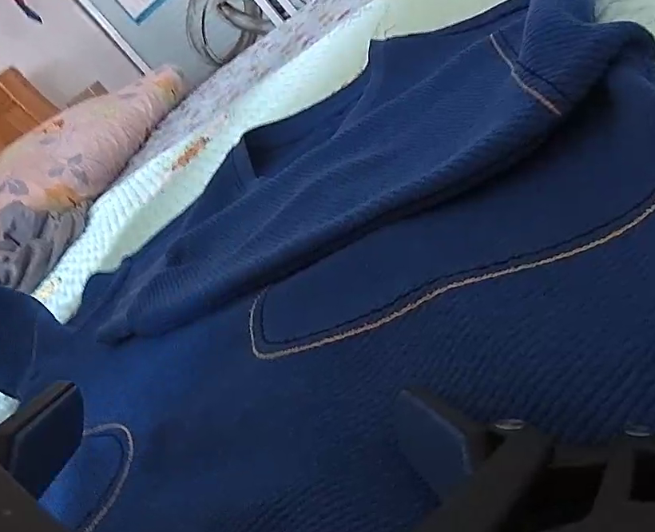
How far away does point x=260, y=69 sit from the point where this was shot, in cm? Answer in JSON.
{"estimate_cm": 108.5}
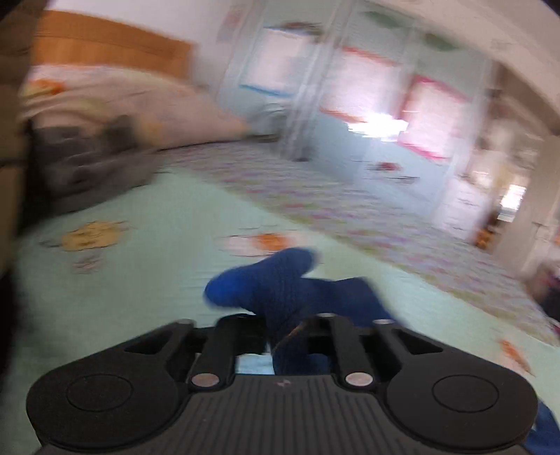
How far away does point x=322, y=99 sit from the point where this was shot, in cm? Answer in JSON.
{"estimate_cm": 184.5}
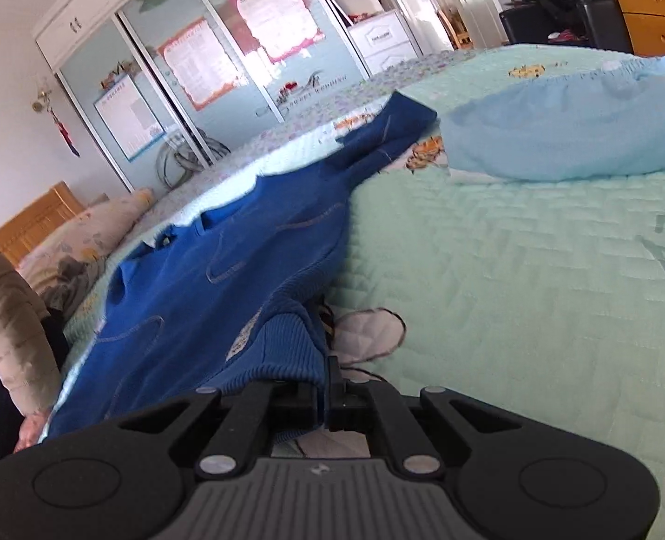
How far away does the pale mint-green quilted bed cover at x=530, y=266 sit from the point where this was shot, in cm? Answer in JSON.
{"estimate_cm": 18.7}
